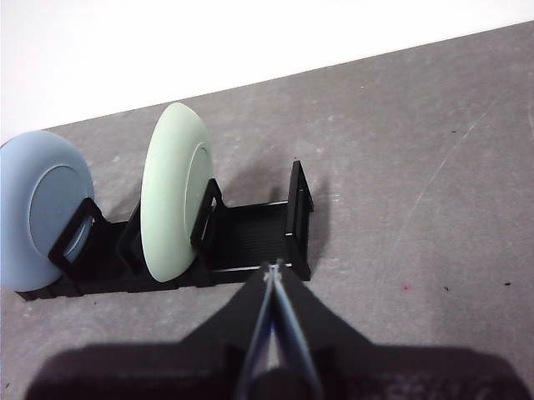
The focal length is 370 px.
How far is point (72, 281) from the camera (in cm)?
48.6
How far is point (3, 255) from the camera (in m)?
0.410
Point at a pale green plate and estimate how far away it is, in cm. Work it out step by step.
Location: (178, 167)
Opposite edges: (154, 278), (191, 110)
Size in pixels = √((191 − 154)² + (278 − 110)²) = 172 px
Physical size ≈ 17.8 cm
Distance from the camera = focal length × physical size / size in pixels = 370 × 17.8 / 172 = 38.3 cm
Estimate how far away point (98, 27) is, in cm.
77.7
